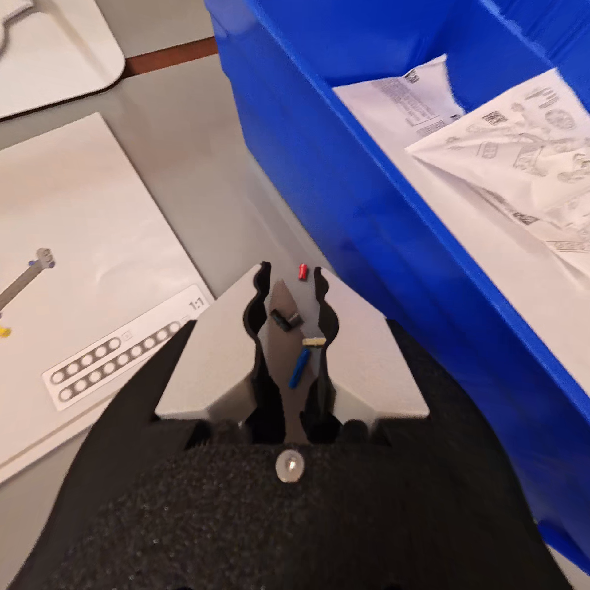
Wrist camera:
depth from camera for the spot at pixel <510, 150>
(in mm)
129 millimetres
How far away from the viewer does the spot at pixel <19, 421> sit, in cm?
13.0 centimetres
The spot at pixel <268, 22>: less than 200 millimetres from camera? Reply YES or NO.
YES
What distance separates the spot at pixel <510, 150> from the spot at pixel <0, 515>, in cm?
31.7 centimetres
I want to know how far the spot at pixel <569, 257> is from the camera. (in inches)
5.4 inches
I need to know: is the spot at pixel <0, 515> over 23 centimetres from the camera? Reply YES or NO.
NO
